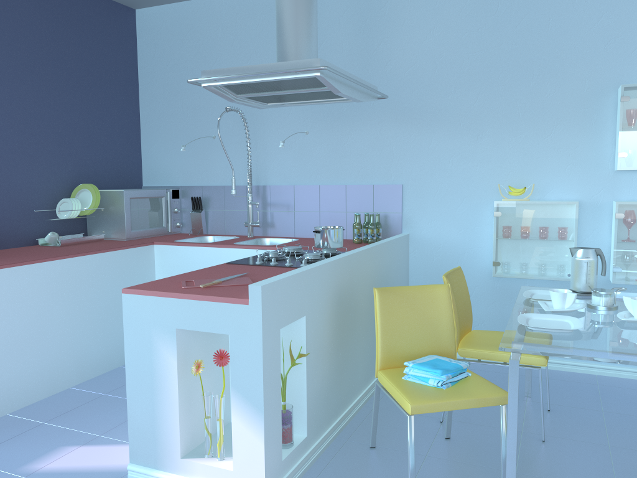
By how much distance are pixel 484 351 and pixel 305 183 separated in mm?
1860

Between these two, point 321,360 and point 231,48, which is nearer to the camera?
point 321,360

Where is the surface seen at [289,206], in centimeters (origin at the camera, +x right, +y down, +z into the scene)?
(-21, -23, 394)

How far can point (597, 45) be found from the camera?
309 cm

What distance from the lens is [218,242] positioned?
3.65 metres

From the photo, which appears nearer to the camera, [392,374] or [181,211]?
[392,374]

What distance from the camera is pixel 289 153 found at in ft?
12.8

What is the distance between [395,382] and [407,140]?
1.91 meters

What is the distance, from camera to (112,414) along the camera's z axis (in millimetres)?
2749

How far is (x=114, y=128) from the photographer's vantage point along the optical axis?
4162 millimetres

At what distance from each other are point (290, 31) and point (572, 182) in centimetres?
184

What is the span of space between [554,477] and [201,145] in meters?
3.19

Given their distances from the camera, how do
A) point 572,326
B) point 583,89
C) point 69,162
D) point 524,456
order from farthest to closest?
1. point 69,162
2. point 583,89
3. point 524,456
4. point 572,326

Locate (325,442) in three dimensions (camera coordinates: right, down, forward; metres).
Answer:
(0.03, 0.87, 2.36)

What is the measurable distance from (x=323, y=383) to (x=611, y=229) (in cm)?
195

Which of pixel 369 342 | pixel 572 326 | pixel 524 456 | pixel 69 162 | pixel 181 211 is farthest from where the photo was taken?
pixel 181 211

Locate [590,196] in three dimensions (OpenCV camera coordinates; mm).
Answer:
(1564, -246, 3178)

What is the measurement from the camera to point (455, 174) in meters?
3.47

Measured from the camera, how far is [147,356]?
2.05 meters

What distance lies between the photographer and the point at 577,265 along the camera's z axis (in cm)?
264

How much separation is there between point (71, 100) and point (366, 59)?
2.03 metres

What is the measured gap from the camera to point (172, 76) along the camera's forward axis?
4250 mm
